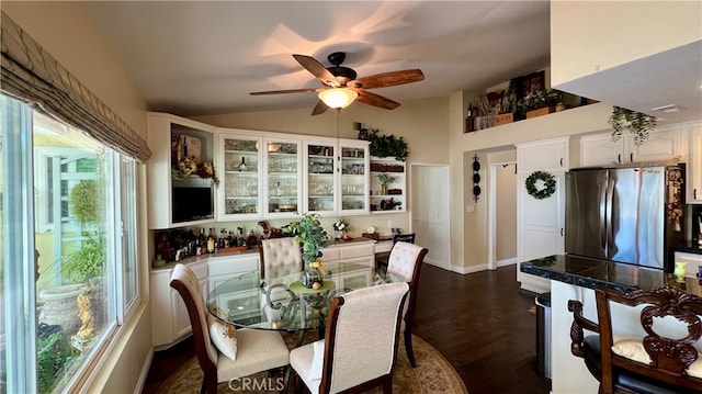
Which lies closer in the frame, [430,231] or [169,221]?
[169,221]

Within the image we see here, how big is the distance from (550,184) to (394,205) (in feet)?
7.43

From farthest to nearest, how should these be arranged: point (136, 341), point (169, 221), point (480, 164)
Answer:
point (480, 164)
point (169, 221)
point (136, 341)

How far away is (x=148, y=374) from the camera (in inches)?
103

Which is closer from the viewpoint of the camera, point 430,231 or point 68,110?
point 68,110

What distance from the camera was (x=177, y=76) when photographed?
249 cm

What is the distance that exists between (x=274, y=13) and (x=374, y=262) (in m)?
3.49

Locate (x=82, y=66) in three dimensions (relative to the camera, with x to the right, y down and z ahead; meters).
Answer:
(-1.29, -0.63, 1.49)

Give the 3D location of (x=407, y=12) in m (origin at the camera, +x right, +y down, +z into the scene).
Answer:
(0.38, -1.25, 2.09)

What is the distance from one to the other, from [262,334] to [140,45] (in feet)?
6.90

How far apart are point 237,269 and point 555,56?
3.42m

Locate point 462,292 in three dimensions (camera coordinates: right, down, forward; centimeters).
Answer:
(165, 141, 457)

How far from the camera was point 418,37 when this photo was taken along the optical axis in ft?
8.24

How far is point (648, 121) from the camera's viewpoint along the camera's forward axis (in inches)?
120

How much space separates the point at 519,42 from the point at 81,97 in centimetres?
356

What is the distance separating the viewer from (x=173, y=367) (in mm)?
2732

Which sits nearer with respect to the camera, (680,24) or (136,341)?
(680,24)

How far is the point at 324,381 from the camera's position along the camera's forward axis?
171 centimetres

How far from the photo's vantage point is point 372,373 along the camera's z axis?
1874mm

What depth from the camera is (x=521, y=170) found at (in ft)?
15.6

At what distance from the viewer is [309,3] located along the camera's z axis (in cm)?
178

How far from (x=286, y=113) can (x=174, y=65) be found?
2.09m

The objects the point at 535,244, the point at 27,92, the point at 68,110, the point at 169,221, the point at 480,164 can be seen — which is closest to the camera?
the point at 27,92
